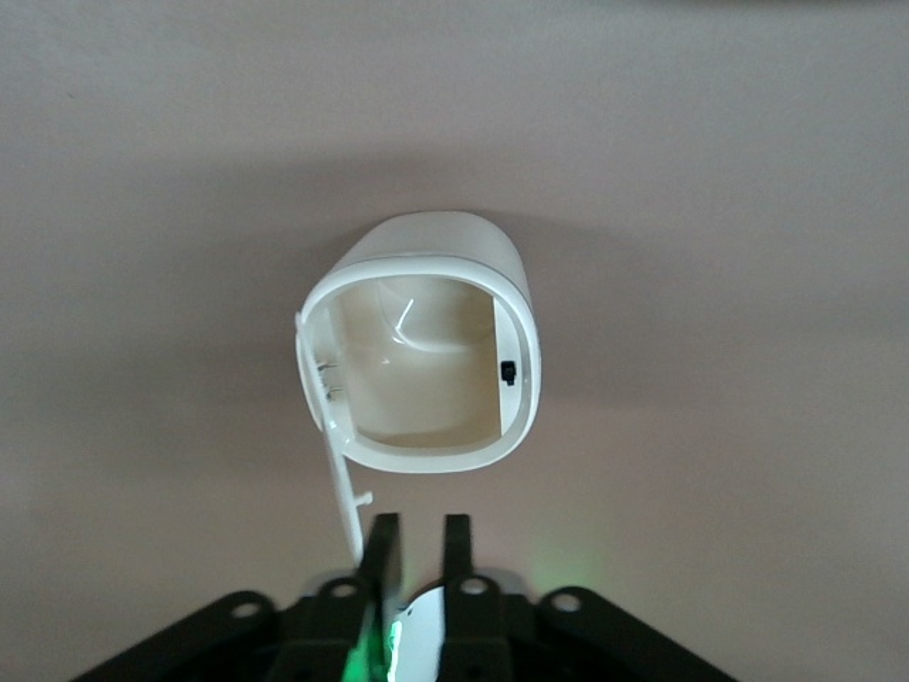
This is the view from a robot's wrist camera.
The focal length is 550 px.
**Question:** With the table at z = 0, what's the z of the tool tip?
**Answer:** 27.8 cm

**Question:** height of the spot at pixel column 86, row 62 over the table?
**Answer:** 0.0 cm

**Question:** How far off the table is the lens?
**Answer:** 39.2 cm

